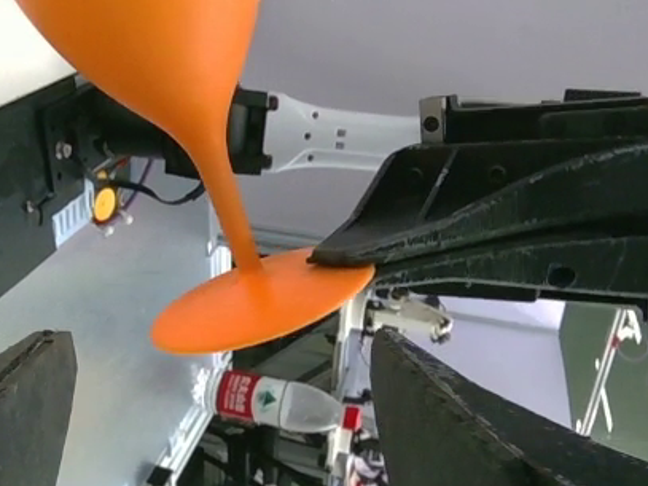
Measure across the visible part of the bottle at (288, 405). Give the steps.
Physical size ≈ 18.5 cm
Endpoints: (209, 389), (341, 416)
Apparent size = √((341 - 209)² + (416 - 389)²) = 135 px
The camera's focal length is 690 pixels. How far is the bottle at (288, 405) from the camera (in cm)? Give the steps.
Depth = focal length · physical size / apparent size = 690 · 18.5 / 135 = 94.6 cm
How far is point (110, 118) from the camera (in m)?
0.579
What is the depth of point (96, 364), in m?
0.671
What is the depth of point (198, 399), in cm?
98.7
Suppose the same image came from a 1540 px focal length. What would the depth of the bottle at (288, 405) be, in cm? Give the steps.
Depth = focal length · physical size / apparent size = 1540 · 18.5 / 135 = 211.0 cm
